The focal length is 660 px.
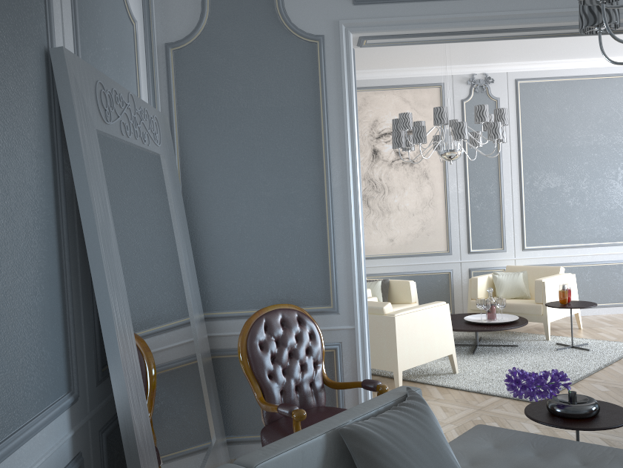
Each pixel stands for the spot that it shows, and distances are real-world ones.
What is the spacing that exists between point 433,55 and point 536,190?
6.16 ft

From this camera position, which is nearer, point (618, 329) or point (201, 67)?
point (201, 67)

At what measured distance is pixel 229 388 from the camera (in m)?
3.45

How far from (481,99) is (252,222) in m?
4.40

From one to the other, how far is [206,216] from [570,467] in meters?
2.07

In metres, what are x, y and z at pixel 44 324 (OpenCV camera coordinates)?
(-0.73, 0.25, 1.80)

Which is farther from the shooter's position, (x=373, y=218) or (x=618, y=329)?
(x=373, y=218)

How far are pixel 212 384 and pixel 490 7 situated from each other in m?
2.39

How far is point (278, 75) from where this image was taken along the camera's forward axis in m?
3.40

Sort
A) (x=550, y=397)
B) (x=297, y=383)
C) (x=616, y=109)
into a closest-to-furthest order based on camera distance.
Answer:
(x=550, y=397) → (x=297, y=383) → (x=616, y=109)

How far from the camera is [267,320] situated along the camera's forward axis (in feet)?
10.3

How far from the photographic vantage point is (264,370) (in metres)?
3.06

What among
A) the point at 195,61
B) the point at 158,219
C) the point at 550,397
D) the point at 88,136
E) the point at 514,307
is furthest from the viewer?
the point at 514,307

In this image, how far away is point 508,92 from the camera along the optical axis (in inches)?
277

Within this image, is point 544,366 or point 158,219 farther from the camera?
point 544,366

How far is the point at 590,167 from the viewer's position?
23.1 feet

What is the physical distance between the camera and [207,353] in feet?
10.7

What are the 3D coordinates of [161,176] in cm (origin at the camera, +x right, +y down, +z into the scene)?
(-68, -26, 300)

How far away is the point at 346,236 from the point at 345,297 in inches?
12.5

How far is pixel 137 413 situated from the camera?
201 centimetres

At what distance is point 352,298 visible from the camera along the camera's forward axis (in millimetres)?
3440

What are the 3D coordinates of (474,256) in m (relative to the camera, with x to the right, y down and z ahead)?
(1.76, 0.24, 7.08)

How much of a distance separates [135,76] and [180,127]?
53cm
